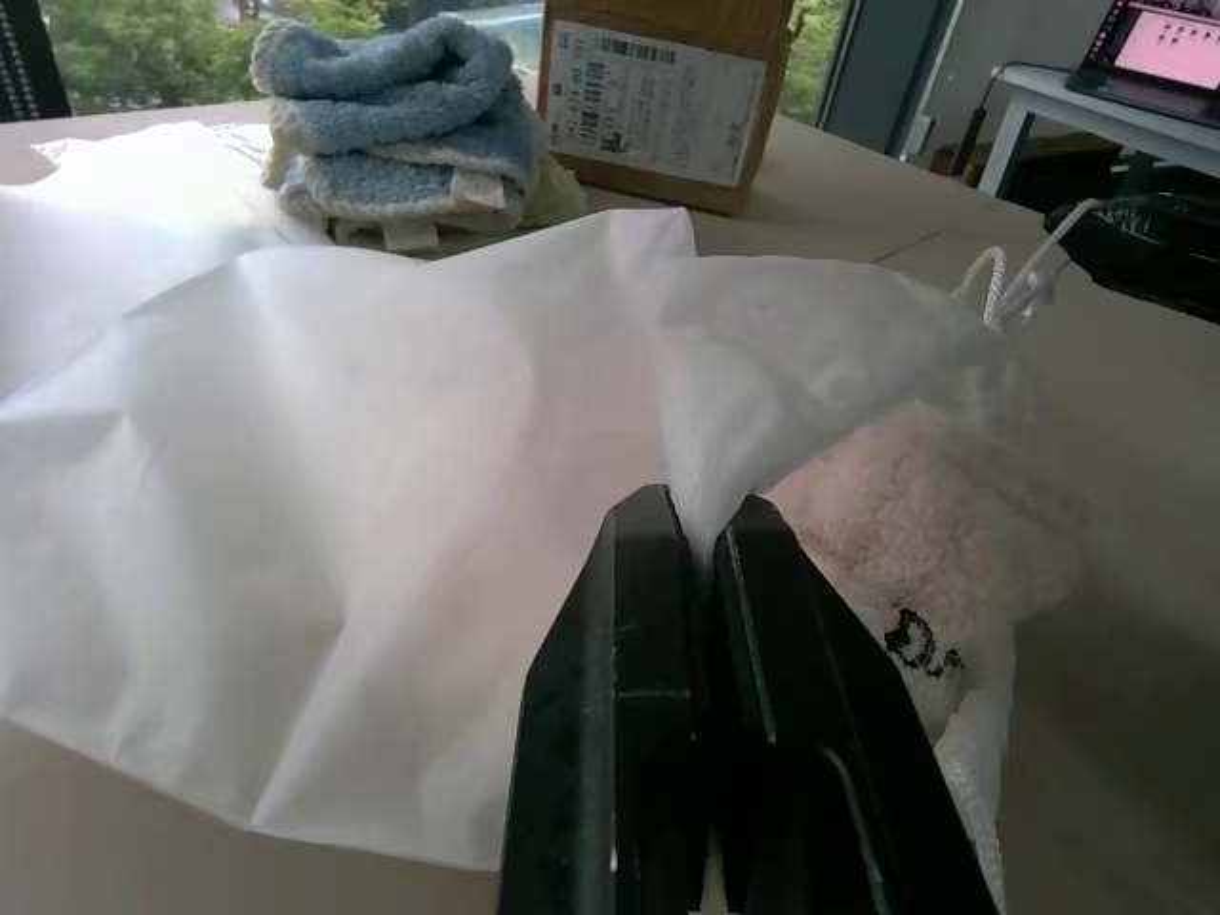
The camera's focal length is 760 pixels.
**Where along the depth axis is the white shipping label at (641, 103), counting from the camera?**
Around 0.44m

**If you measured the white shipping label at (641, 103) with a tape, what would you get along its longest side?**
Around 0.12m

